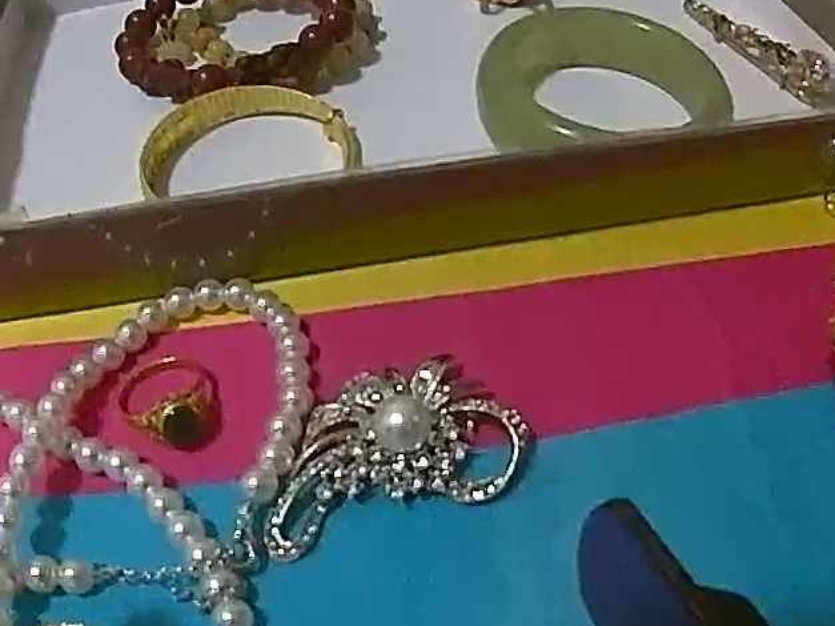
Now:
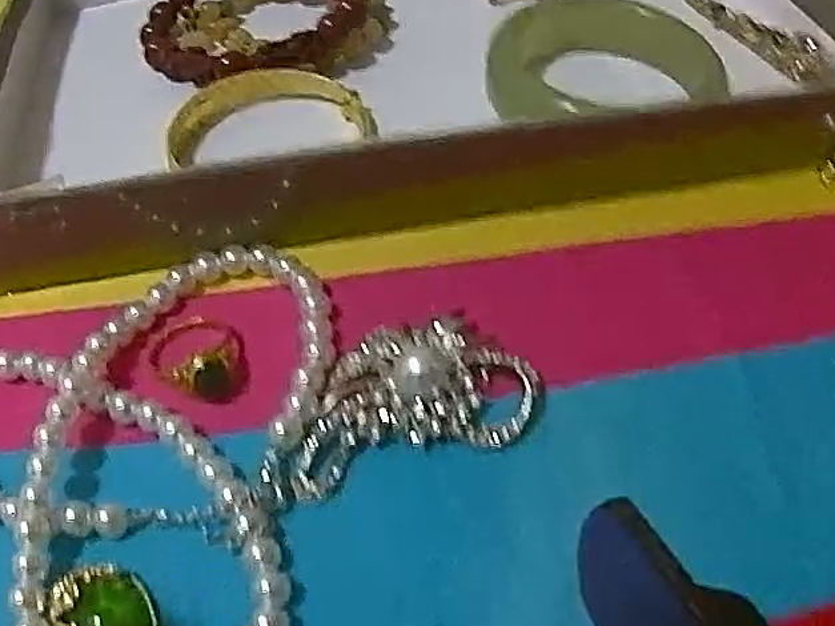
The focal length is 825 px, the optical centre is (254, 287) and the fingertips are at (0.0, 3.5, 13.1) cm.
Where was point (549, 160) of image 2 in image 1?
[542, 188]
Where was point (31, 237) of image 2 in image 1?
out of view
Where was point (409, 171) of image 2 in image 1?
[394, 200]
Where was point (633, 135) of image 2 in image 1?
[630, 162]
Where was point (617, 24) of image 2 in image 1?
[615, 37]
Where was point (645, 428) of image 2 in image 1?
[639, 480]
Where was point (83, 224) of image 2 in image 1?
[50, 257]
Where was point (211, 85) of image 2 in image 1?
[188, 102]
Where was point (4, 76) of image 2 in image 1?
out of view
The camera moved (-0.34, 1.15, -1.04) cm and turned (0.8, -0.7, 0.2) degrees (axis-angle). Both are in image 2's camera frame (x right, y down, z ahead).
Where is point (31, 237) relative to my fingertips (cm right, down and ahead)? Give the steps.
Same point in image 1: out of view, so can't triangulate
Depth ≈ 20.7 cm
Right of the camera = (x - centre x) × depth / focal length = (31 - 254) × 20.7 / 825 = -5.6 cm
Down from the camera = (y - centre y) × depth / focal length = (237 - 287) × 20.7 / 825 = -1.3 cm
Offset = (right, down, depth) - fingertips = (-5.6, -1.3, 20.7) - (0.0, 3.5, 13.1) = (-5.6, -4.8, 7.6) cm
Would the fingertips close on that exact spot? no
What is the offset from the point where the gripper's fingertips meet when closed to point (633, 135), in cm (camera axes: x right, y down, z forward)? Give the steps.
Same point in image 1: (630, 162)
Lens distortion: too large to triangulate
Depth ≈ 19.6 cm
Right of the camera ≈ 9.9 cm
Down from the camera ≈ -4.0 cm
Offset = (right, down, depth) - fingertips = (9.9, -4.0, 19.6) - (0.0, 3.5, 13.1) = (9.9, -7.5, 6.5) cm
Would the fingertips close on that exact spot? no
